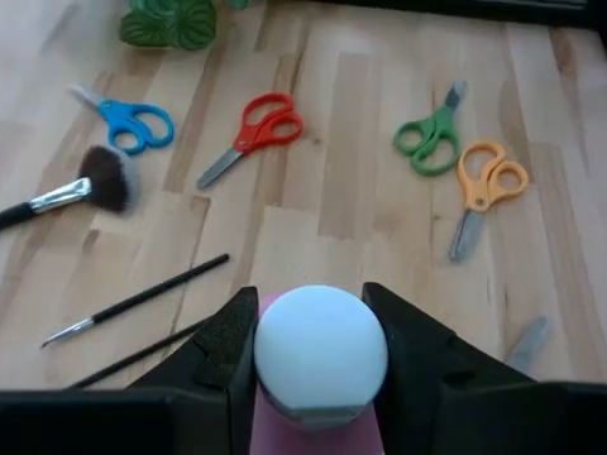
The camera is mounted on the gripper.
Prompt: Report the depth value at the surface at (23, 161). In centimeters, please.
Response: 33.3

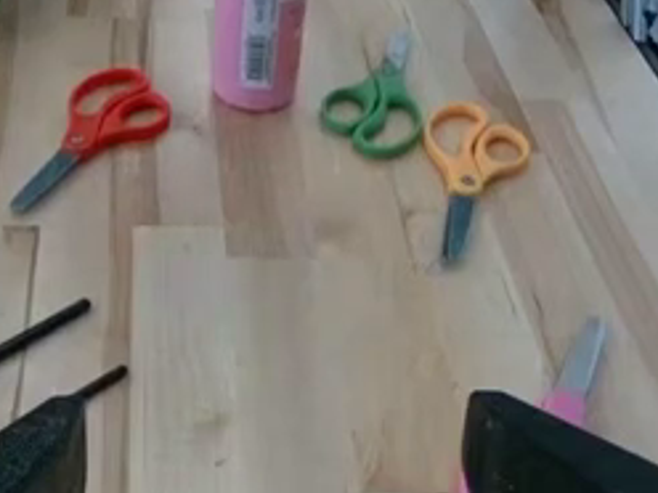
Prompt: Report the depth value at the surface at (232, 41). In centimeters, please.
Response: 45.6

